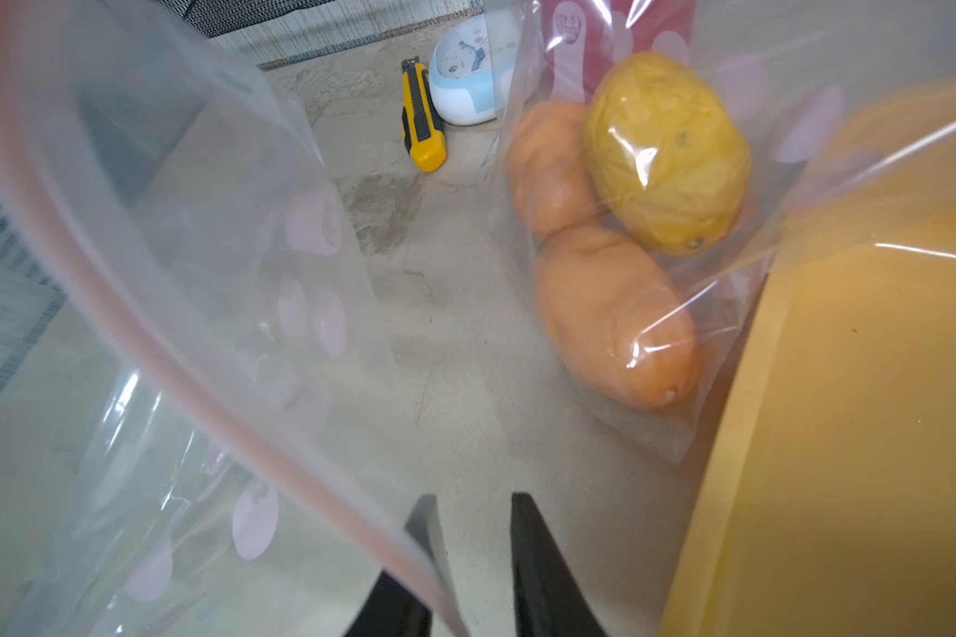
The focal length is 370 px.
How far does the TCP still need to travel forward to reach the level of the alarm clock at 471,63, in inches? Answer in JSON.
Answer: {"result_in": 12.6}
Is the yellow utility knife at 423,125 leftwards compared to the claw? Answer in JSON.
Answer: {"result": true}
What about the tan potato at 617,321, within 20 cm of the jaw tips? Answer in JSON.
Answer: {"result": true}
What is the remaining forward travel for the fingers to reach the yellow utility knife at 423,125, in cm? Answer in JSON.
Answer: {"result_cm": 29.4}
